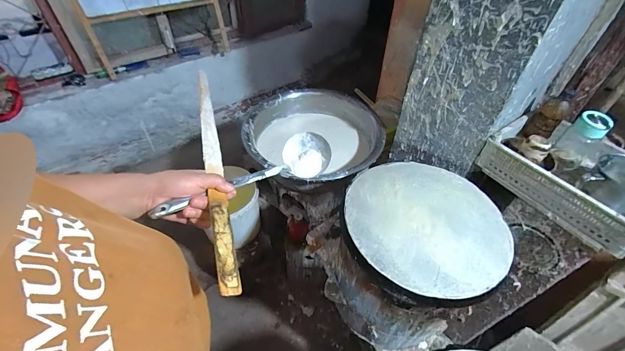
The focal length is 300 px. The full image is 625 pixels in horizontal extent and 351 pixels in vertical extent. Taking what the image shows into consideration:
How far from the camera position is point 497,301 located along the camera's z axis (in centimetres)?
87.6

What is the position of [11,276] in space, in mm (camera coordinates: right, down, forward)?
(-170, 57, 167)

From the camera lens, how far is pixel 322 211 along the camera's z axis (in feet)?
3.423

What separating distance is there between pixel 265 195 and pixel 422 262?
734 millimetres

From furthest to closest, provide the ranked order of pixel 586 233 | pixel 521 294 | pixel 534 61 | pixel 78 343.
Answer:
1. pixel 521 294
2. pixel 586 233
3. pixel 534 61
4. pixel 78 343

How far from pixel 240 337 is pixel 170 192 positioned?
98.6cm

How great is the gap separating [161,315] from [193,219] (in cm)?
15.7

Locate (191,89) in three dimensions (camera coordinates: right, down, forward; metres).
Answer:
(-0.639, -0.453, 1.559)

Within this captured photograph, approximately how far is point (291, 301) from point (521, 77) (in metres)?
1.152

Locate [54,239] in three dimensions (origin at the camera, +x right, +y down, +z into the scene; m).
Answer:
(-0.182, 0.045, 0.210)

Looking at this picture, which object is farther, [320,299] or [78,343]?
[320,299]

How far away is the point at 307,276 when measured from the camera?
127.8 centimetres

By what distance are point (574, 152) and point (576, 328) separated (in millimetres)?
475

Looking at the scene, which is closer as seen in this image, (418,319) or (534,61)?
(534,61)

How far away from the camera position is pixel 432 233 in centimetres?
61.9

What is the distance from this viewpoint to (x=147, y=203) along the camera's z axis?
14.86 inches

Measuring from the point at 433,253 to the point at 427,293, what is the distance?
0.083m

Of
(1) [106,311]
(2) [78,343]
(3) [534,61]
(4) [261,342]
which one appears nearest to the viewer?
(2) [78,343]

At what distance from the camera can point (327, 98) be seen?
1162mm

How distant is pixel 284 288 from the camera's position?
1.318 m

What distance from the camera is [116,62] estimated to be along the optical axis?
122.3 centimetres

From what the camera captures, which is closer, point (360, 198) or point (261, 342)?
point (360, 198)

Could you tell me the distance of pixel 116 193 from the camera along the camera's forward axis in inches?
14.34
